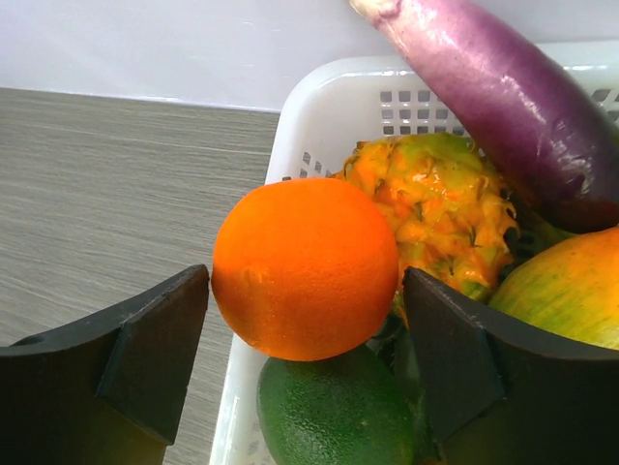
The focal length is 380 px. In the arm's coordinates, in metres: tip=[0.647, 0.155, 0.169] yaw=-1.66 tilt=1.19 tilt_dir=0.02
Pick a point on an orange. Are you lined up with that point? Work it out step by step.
Orange: at (305, 266)
Going straight down, the gripper lands at: (303, 277)
Offset right in the image ≈ 0.007 m
Offset up in the image ≈ -0.001 m
Image right, in the arm's axes = (cos(yaw), sin(yaw)) = (cos(-1.66), sin(-1.66)) = (-0.089, -0.996)
Image up, in the arm's axes = (-sin(yaw), cos(yaw)) = (0.996, -0.089)
Move = offset right × image right + offset up × image up = 0.007 × (-0.089, -0.996) + (-0.001) × (0.996, -0.089) = (-0.002, -0.007) m
Goal = tip + move = (0.647, 0.155) + (-0.002, -0.007) = (0.645, 0.148) m
Distance to move = √((-0.002)² + (-0.007)²) = 0.007 m
Lined up (within 0.02 m)? 0.007 < 0.02, so yes
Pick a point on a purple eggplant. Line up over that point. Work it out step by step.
Purple eggplant: at (493, 87)
Going straight down, the gripper lands at: (303, 277)
Offset right in the image ≈ 0.079 m
Offset up in the image ≈ 0.074 m
Image right, in the arm's axes = (cos(yaw), sin(yaw)) = (cos(-1.66), sin(-1.66)) = (-0.089, -0.996)
Image up, in the arm's axes = (-sin(yaw), cos(yaw)) = (0.996, -0.089)
Move = offset right × image right + offset up × image up = 0.079 × (-0.089, -0.996) + 0.074 × (0.996, -0.089) = (0.067, -0.085) m
Goal = tip + move = (0.647, 0.155) + (0.067, -0.085) = (0.714, 0.070) m
Distance to move = √(0.067² + (-0.085)²) = 0.108 m
Lined up before moving (within 0.02 m)? 0.108 ≥ 0.02, so no
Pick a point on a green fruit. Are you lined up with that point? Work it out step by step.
Green fruit: at (334, 412)
Going straight down, the gripper lands at: (303, 277)
Offset right in the image ≈ 0.007 m
Offset up in the image ≈ -0.052 m
Image right, in the arm's axes = (cos(yaw), sin(yaw)) = (cos(-1.66), sin(-1.66)) = (-0.089, -0.996)
Image up, in the arm's axes = (-sin(yaw), cos(yaw)) = (0.996, -0.089)
Move = offset right × image right + offset up × image up = 0.007 × (-0.089, -0.996) + (-0.052) × (0.996, -0.089) = (-0.052, -0.002) m
Goal = tip + move = (0.647, 0.155) + (-0.052, -0.002) = (0.595, 0.153) m
Distance to move = √((-0.052)² + (-0.002)²) = 0.052 m
Lined up (within 0.02 m)? 0.052 ≥ 0.02, so no
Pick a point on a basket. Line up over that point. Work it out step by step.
Basket: at (290, 126)
Going straight down, the gripper lands at: (303, 277)
Offset right in the image ≈ -0.018 m
Offset up in the image ≈ 0.089 m
Image right, in the arm's axes = (cos(yaw), sin(yaw)) = (cos(-1.66), sin(-1.66)) = (-0.089, -0.996)
Image up, in the arm's axes = (-sin(yaw), cos(yaw)) = (0.996, -0.089)
Move = offset right × image right + offset up × image up = -0.018 × (-0.089, -0.996) + 0.089 × (0.996, -0.089) = (0.090, 0.010) m
Goal = tip + move = (0.647, 0.155) + (0.090, 0.010) = (0.737, 0.165) m
Distance to move = √(0.090² + 0.010²) = 0.091 m
Lined up before moving (within 0.02 m)? 0.091 ≥ 0.02, so no
